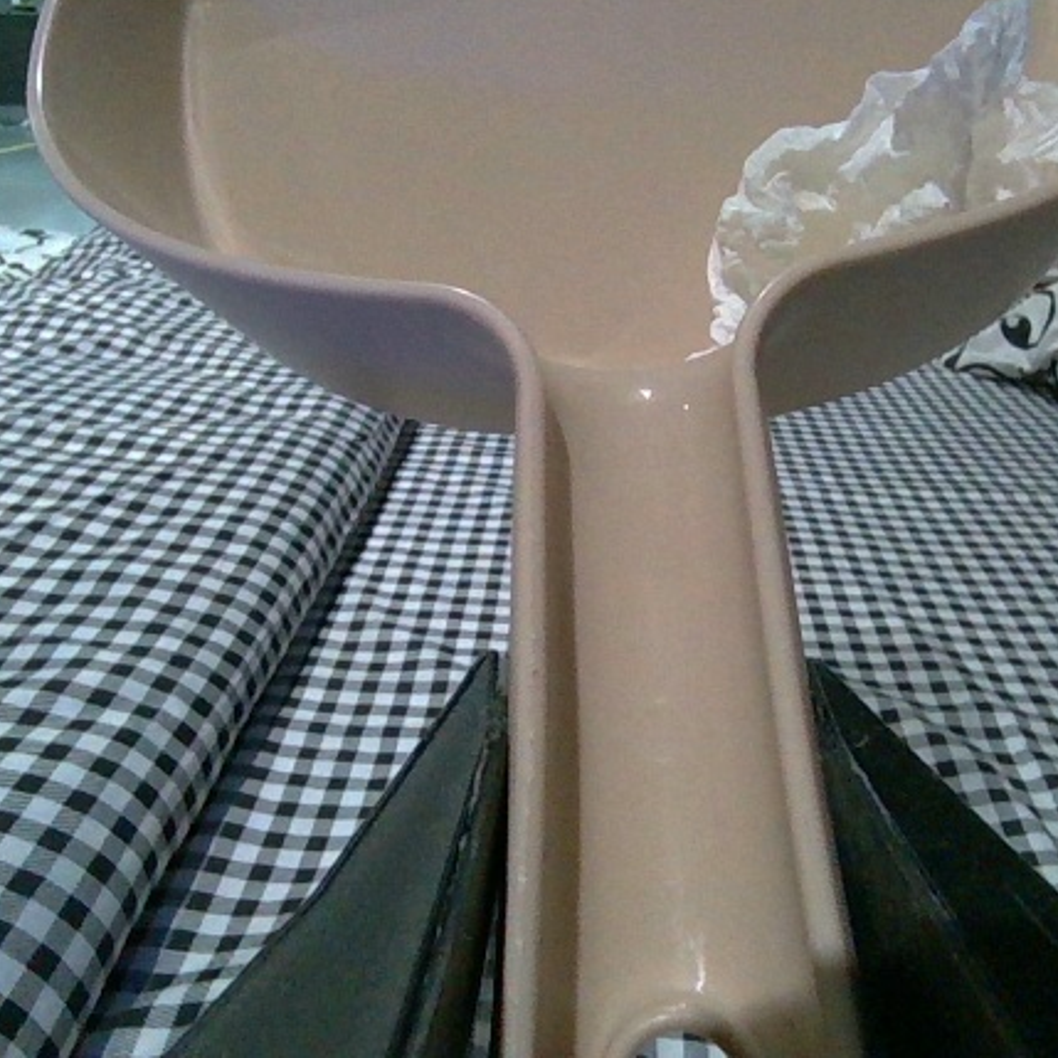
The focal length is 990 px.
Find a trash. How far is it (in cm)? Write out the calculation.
Pixel: (886, 146)
Edge pixels: (709, 254), (1038, 80)
Size in pixels = √((1038 − 709)² + (254 − 80)²) = 372 px
Real size ≈ 6.8 cm
Distance from the camera = focal length × real size / size in pixels = 990 × 6.8 / 372 = 18.1 cm
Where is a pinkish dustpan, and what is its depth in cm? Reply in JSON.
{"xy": [514, 173], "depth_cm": 19.6}
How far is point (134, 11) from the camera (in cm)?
20.5
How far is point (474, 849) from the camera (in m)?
0.07
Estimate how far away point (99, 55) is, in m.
0.19
